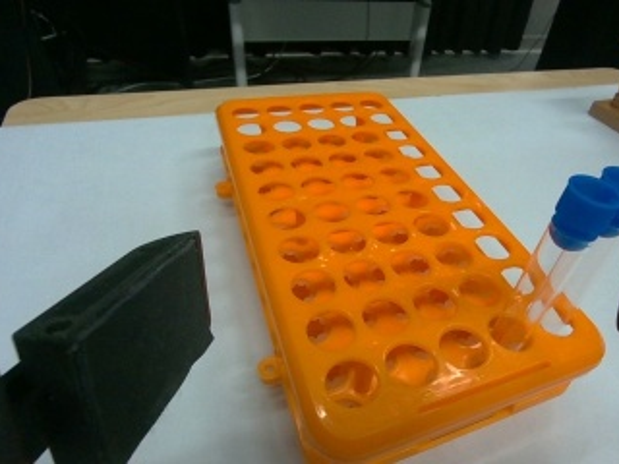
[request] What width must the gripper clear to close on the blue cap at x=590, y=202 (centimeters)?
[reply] 1.5 cm.
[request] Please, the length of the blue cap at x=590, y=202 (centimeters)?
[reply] 2.2 cm.
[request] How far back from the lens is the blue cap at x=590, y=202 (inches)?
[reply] 4.6 in.
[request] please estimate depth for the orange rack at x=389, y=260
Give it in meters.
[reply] 0.189 m.
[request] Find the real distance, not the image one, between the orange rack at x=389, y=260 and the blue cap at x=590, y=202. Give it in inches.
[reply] 3.6 in.
